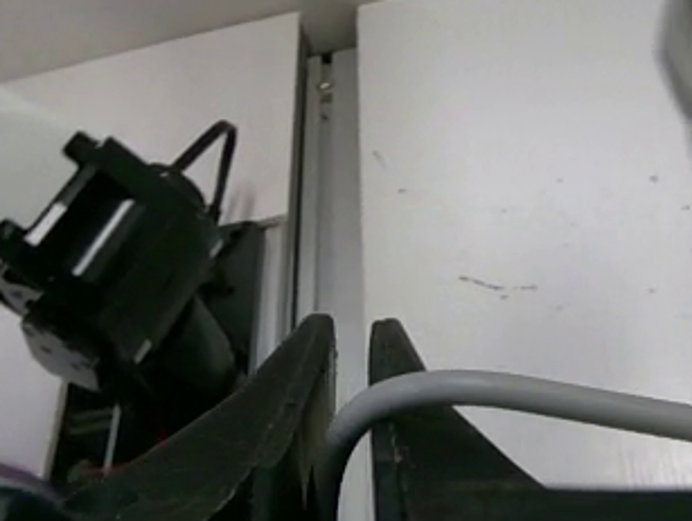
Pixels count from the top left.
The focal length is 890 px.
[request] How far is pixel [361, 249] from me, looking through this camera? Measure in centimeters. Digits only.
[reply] 50.0
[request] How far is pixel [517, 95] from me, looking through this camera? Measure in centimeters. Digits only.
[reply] 52.7
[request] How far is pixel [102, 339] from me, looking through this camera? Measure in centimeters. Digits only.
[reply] 35.0
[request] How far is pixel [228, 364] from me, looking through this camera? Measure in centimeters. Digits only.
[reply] 44.7
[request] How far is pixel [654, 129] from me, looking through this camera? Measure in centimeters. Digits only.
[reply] 48.0
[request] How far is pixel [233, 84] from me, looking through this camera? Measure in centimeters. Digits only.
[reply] 60.4
